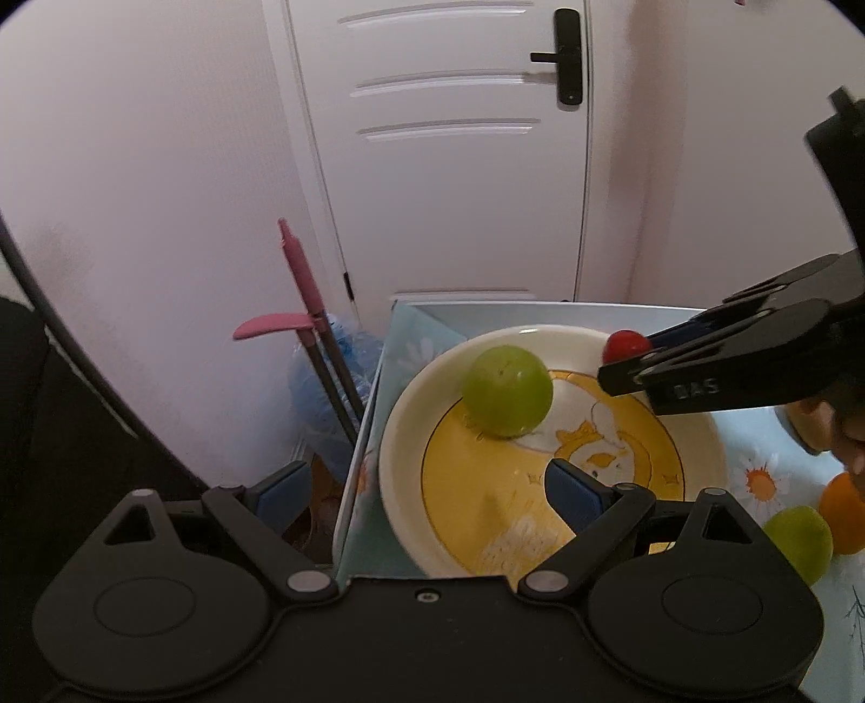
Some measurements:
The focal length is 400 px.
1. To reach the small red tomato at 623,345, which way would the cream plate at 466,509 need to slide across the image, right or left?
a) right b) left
a) right
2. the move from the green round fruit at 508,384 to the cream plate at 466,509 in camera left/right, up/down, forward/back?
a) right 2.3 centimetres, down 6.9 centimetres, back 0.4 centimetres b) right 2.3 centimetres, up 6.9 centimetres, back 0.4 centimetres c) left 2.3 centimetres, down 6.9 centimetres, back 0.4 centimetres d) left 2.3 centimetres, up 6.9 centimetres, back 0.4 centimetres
c) left 2.3 centimetres, down 6.9 centimetres, back 0.4 centimetres
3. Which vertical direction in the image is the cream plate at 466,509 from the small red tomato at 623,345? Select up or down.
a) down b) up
a) down
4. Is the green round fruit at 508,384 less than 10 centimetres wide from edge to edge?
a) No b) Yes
b) Yes
